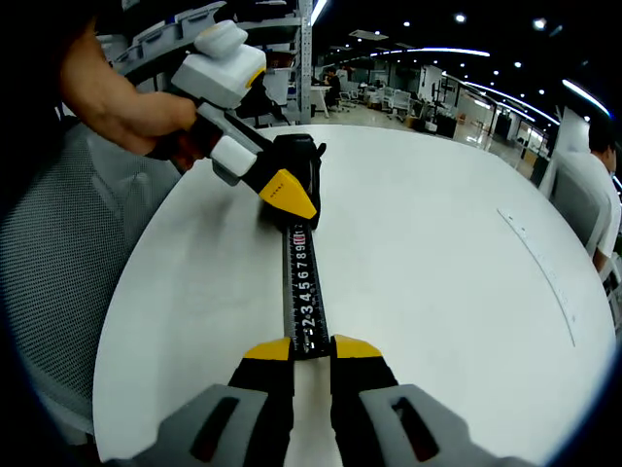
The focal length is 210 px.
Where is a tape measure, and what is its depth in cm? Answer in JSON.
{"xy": [305, 320], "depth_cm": 12.4}
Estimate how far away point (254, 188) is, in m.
0.156
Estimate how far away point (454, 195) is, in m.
0.286
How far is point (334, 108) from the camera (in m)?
4.191
